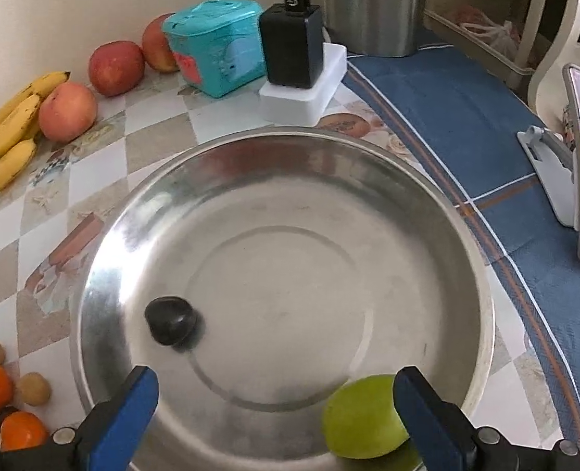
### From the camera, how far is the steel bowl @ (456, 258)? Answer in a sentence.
The camera is separated from the steel bowl @ (456, 258) by 6.3 inches.

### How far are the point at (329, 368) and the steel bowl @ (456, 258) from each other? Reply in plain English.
Straight-line distance, the point at (329, 368) to the steel bowl @ (456, 258): 3.7 inches.

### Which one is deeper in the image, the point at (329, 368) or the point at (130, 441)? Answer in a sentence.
Between the point at (130, 441) and the point at (329, 368), the one lying at greater depth is the point at (329, 368).

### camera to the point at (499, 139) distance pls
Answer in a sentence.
The distance between the lens and the point at (499, 139) is 9.8 inches.

